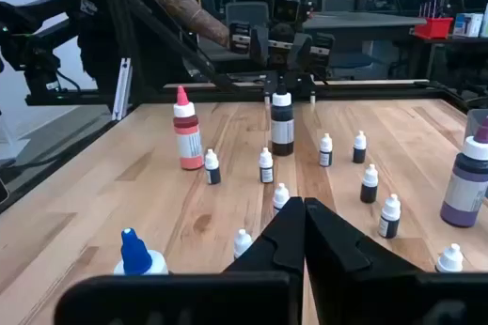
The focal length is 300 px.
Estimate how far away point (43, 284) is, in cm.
26.2
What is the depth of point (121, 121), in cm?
63.2
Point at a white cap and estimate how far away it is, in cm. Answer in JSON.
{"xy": [450, 260], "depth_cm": 23.6}
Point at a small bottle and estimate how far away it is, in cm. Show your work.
Position in the image: (391, 208)
Opposite edges: (386, 237), (394, 194)
Span in pixels = √((394 - 386)² + (237 - 194)²) = 44 px
Real span ≈ 4.6 cm
Distance from the camera = focal length · real span / span in pixels = 300 · 4.6 / 44 = 31.4 cm
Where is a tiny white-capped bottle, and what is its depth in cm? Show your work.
Position in the image: (266, 162)
Opposite edges: (266, 147), (266, 182)
Span in pixels = 182 - 147 = 35 px
Real span ≈ 4.7 cm
Distance from the camera = focal length · real span / span in pixels = 300 · 4.7 / 35 = 40.3 cm
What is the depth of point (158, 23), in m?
0.66
